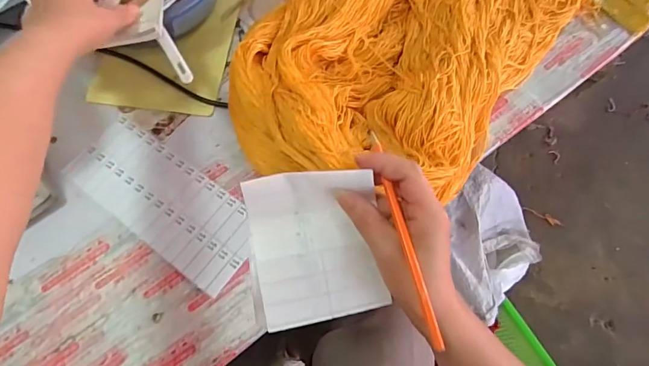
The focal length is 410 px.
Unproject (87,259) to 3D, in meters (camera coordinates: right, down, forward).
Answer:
(-0.268, 0.086, 0.468)

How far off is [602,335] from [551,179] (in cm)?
41.7

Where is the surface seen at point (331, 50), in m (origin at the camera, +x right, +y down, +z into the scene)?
(0.008, -0.158, 0.495)

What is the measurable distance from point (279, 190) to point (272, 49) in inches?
9.53

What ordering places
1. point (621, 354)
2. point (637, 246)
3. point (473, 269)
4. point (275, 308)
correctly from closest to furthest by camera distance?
point (275, 308)
point (473, 269)
point (621, 354)
point (637, 246)

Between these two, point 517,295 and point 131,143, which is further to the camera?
point 517,295

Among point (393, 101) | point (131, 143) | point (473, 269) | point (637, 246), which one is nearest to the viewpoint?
point (393, 101)

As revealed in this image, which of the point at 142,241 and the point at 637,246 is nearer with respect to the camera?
the point at 142,241

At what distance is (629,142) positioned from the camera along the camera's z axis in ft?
4.035

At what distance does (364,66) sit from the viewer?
51.0cm

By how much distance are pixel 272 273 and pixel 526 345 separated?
2.743 feet

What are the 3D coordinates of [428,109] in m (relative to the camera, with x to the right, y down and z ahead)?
(0.112, -0.080, 0.447)

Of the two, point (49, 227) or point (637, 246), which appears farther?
point (637, 246)

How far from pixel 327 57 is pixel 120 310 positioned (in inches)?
14.41

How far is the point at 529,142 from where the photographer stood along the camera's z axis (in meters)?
1.203

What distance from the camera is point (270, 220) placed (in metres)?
0.329

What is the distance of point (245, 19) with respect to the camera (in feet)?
1.930

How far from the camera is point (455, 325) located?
31.9 centimetres

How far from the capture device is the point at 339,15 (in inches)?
19.86

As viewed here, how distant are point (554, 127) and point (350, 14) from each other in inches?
38.28

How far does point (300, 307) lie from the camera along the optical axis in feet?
1.085

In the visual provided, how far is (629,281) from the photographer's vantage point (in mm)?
1088

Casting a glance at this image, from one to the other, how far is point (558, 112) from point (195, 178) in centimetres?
114.3
